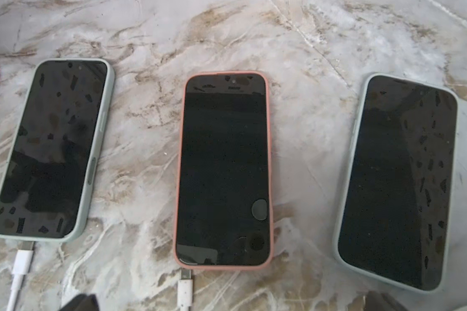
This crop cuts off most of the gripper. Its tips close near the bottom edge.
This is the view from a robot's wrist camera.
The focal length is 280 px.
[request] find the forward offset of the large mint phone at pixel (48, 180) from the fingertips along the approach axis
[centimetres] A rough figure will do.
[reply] Approx. 13 cm
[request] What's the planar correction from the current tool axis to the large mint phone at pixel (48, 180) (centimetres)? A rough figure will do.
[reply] 15 cm to the left, 4 cm down
